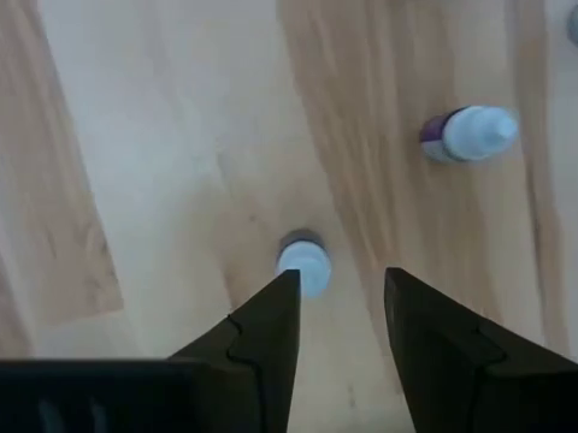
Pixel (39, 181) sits 16.1 cm from the camera.
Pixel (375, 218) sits 16.3 cm from the camera.
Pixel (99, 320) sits 17.0 cm from the camera.
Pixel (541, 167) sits 16.0 cm from the camera.
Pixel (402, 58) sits 15.4 cm from the camera.
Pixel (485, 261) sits 16.6 cm from the camera.
